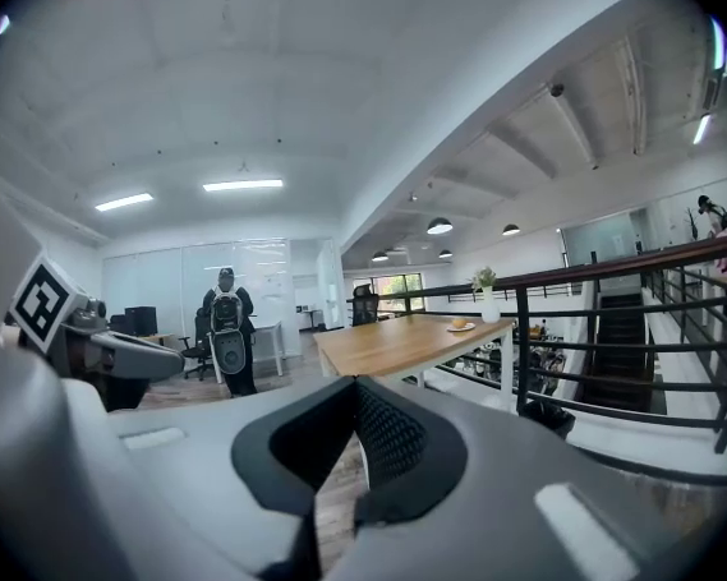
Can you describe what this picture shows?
A wide-angle view past a gripper's dark jaws shows a bright office with a wooden table, a dark railing beside a stairwell, and a person standing near a glass wall.

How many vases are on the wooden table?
One

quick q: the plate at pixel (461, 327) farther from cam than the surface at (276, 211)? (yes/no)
No

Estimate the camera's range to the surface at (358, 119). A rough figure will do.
The surface at (358, 119) sits about 2.4 m away.

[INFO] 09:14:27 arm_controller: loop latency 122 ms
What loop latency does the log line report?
The log line reports a loop latency of 122 ms.

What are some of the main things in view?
Table, vase, railing, stairs, people, office chairs, lights

